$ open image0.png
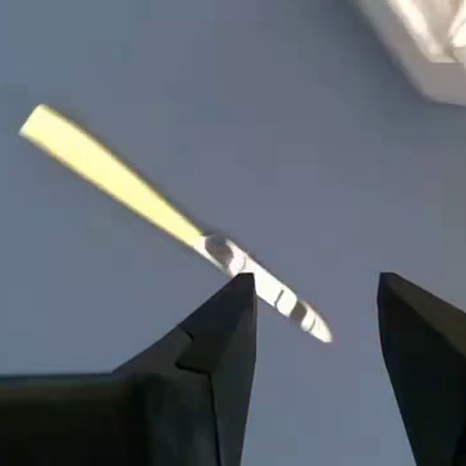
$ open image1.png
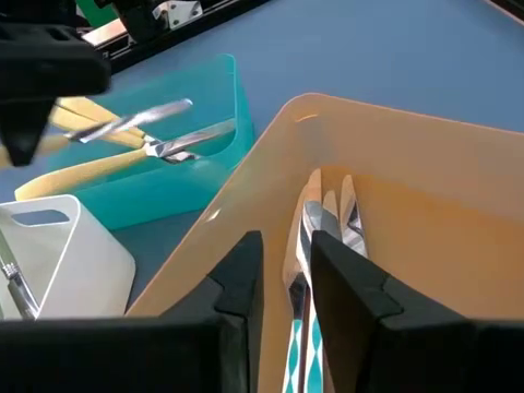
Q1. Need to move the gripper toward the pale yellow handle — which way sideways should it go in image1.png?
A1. left

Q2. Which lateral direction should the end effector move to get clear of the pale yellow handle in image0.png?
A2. right

